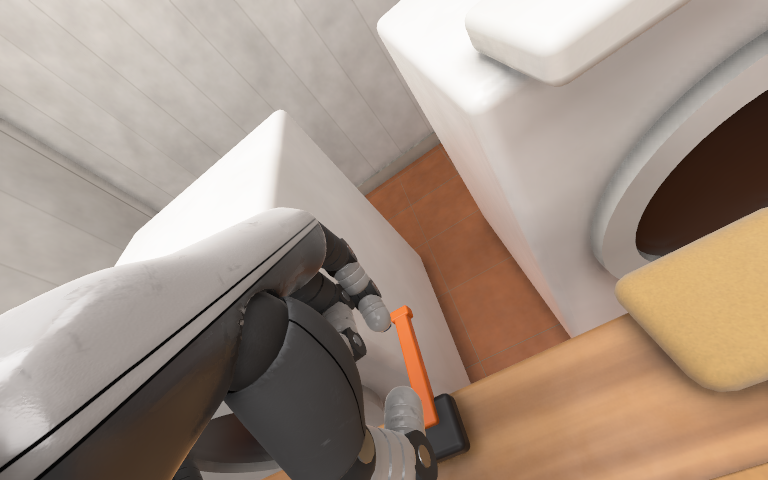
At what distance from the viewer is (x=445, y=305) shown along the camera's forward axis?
120.0 centimetres

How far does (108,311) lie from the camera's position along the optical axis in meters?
0.067

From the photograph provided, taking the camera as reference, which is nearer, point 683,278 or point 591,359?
point 683,278

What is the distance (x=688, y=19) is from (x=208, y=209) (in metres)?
0.813

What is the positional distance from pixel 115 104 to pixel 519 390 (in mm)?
1940

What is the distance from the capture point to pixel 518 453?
263 millimetres

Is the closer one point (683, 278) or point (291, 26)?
point (683, 278)

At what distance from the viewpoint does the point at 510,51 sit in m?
0.287

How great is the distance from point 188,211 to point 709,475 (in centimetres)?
94.5

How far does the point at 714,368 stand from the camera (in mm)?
204

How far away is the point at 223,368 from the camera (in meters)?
0.081

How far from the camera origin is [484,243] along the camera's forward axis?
4.135ft

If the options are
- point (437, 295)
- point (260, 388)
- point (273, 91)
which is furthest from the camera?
point (273, 91)

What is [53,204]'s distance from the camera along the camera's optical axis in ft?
4.475

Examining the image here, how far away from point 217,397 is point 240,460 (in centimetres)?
90.2

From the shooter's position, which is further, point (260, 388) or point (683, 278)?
point (683, 278)

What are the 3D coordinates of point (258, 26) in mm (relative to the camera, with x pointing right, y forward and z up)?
(-546, 1336, 929)

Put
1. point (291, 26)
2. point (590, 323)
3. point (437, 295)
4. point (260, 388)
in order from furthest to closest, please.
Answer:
point (291, 26), point (437, 295), point (590, 323), point (260, 388)

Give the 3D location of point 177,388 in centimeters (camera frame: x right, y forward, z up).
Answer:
(-4.6, 6.8, -3.3)

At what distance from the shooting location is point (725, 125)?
409mm

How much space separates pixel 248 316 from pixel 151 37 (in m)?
1.756

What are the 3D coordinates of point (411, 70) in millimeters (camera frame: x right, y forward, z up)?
(55, 612, 338)

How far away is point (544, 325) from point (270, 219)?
1031 mm
